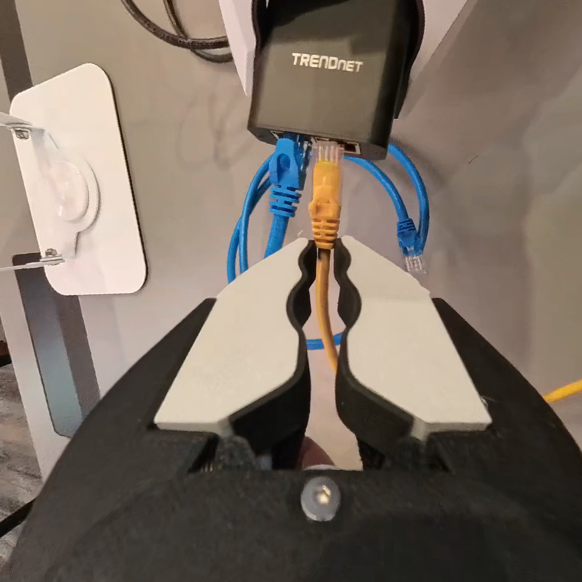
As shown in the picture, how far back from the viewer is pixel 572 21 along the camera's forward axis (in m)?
0.16

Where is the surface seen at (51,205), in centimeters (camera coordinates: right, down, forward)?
(-26.1, -9.8, 39.4)

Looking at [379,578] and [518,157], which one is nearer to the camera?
[379,578]

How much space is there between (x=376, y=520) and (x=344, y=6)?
14.0 cm

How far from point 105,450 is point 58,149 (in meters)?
0.41

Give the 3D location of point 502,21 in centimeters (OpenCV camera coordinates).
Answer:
(12.5, -15.8, 17.1)

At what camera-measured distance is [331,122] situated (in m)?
0.11

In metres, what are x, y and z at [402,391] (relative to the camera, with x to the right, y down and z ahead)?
(0.024, 0.020, 0.068)

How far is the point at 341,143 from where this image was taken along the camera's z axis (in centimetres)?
11.5

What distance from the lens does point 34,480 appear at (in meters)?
2.23

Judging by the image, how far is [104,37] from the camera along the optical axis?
313 millimetres

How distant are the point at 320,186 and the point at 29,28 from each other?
435 millimetres

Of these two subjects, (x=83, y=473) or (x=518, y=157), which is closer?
(x=83, y=473)

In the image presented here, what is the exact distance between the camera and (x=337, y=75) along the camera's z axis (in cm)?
10.7

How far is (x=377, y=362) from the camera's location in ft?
0.24

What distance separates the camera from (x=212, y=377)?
7.5cm

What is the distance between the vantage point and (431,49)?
0.11 meters

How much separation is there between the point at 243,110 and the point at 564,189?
0.769ft

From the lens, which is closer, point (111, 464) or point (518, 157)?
point (111, 464)

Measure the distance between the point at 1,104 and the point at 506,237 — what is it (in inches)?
21.54

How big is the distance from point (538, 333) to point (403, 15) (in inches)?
7.89
